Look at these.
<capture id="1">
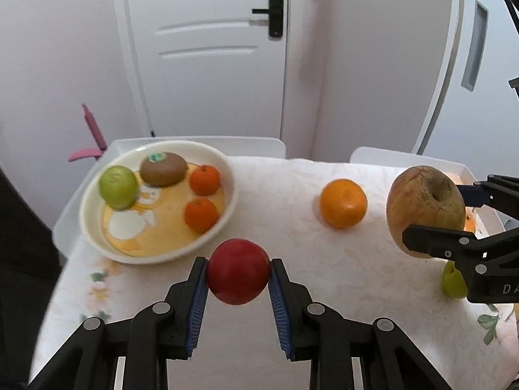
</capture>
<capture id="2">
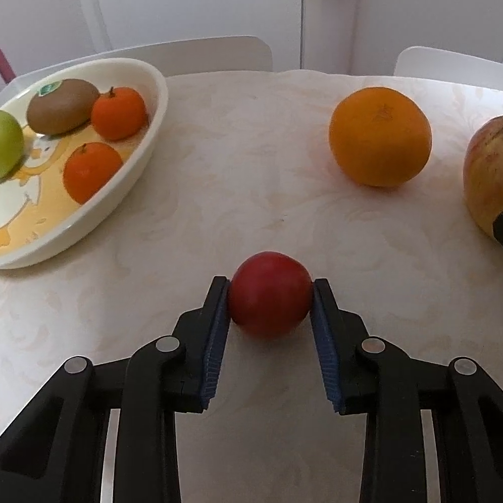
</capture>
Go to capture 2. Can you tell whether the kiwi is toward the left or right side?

left

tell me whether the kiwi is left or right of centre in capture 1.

left

